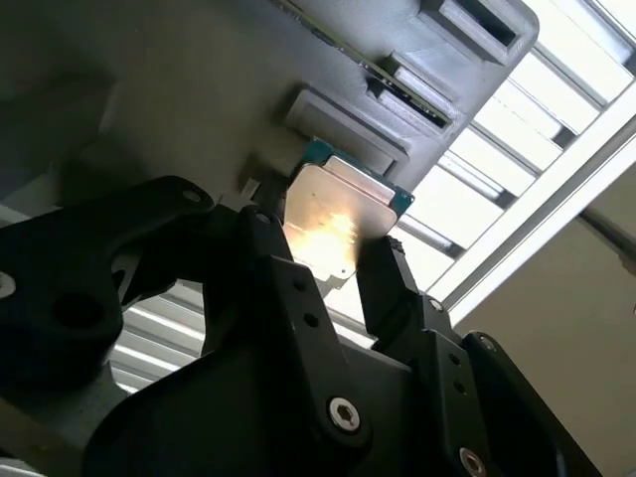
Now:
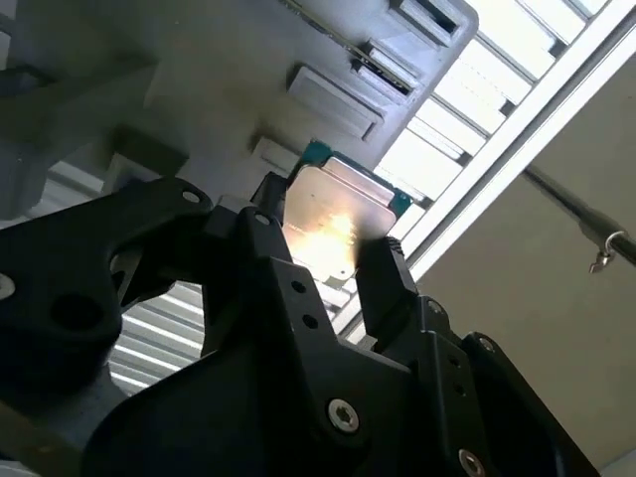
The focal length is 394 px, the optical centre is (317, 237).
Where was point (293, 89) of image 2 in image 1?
[291, 118]
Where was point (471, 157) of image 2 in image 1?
[515, 198]
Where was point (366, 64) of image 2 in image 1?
[389, 86]
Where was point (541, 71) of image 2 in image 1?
[612, 92]
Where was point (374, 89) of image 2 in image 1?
[396, 118]
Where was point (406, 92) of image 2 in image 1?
[443, 124]
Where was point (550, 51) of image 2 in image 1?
[625, 65]
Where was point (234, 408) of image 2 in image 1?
on the gripper
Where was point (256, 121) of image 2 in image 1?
[244, 156]
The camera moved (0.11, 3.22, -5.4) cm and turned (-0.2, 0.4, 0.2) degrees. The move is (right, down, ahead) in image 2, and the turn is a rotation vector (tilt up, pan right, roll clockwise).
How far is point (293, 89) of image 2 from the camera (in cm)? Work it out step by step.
In image 1: (291, 118)
Lens distortion: small
Corrected for the turn = (291, 118) rotated by (0.2, -0.4, -0.2) degrees = (288, 117)
Shift in y = 117 - 89 = 28 px
Pixels from centre = 117 - 237 = -120 px
Depth = (focal length * move down - pixels from centre * move ahead) / shift = (394 * 3.22 - (-120) * (-5.4)) / 28 = (1268.68 - 648) / 28 = 620.68 / 28 = 22.2 cm
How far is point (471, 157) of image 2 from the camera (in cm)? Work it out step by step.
In image 1: (515, 198)
Lens distortion: small
Corrected for the turn = (515, 198) rotated by (0.2, -0.4, -0.2) degrees = (511, 196)
Shift in x = 511 - 471 = 40 px
Pixels from centre = 511 - 317 = 194 px
Depth = (focal length * move right - pixels from centre * move ahead) / shift = (394 * 0.11 - 194 * (-5.4)) / 40 = (43.34 - (-1047.6)) / 40 = 1090.94 / 40 = 27.3 cm
